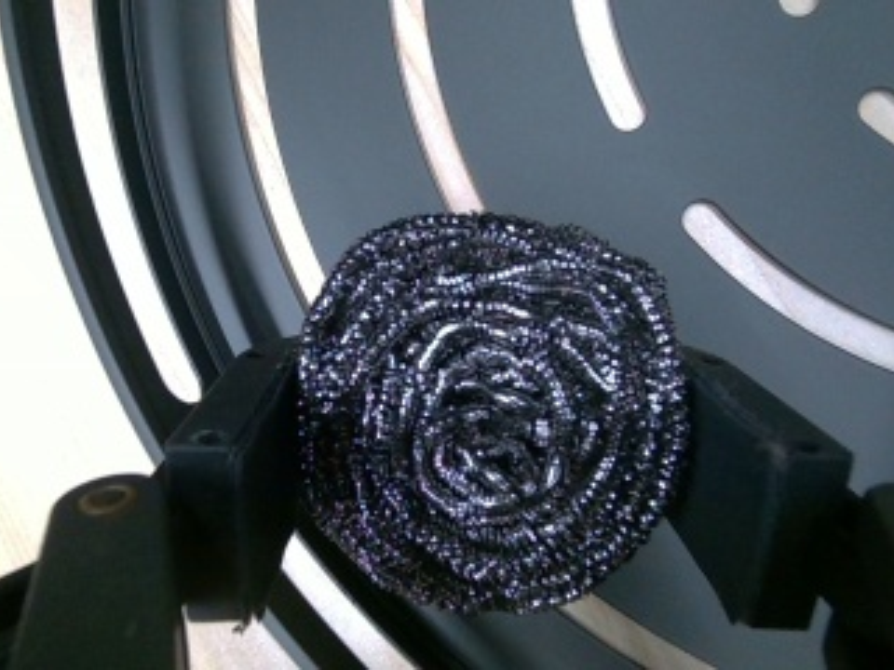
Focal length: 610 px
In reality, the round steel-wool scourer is 45 mm wide.
